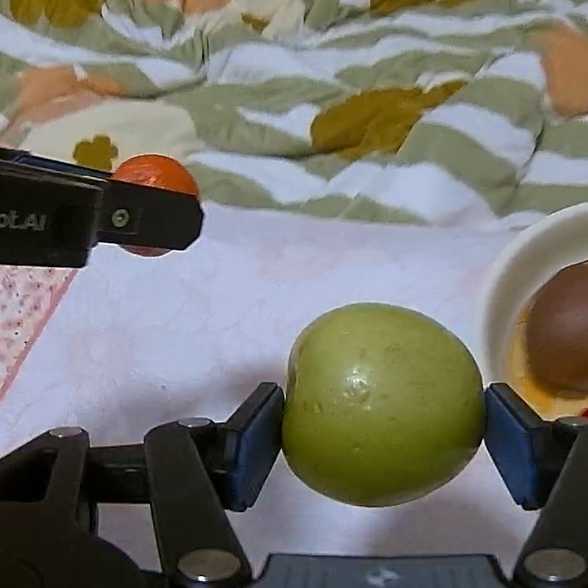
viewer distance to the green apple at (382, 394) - 119mm
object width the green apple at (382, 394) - 44mm
